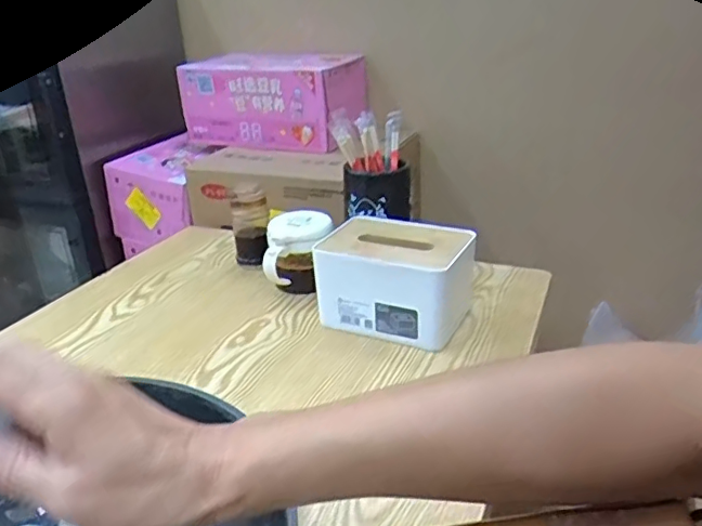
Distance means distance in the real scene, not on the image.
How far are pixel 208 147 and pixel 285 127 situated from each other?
18.4cm

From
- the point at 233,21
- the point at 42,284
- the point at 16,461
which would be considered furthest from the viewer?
the point at 42,284

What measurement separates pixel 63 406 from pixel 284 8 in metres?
1.07

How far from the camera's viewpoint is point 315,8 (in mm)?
1140

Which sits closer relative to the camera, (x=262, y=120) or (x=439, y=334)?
(x=439, y=334)

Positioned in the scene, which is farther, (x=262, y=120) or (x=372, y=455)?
(x=262, y=120)

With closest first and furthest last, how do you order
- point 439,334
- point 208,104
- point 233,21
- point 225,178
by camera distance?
point 439,334, point 225,178, point 208,104, point 233,21

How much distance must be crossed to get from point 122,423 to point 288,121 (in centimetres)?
83.5

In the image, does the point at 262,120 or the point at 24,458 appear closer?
the point at 24,458

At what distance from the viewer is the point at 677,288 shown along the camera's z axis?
103.1cm

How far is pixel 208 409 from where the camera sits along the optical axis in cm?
43.9

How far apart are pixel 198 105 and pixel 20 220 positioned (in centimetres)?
61.9

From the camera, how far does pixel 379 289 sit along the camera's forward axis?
64.9 cm

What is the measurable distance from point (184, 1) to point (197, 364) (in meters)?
0.96

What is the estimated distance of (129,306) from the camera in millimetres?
772

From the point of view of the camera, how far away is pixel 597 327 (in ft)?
3.66

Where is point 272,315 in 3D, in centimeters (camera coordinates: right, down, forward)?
(-9.4, 6.3, 73.2)

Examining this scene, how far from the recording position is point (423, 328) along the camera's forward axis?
0.64m

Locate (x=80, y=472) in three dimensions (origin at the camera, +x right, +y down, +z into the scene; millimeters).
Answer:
(-116, 90, 262)

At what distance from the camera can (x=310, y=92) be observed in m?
1.01

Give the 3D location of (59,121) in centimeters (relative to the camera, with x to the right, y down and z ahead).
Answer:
(-49.1, -23.8, 102.6)

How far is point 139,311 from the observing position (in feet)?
2.50

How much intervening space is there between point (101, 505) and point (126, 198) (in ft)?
3.03
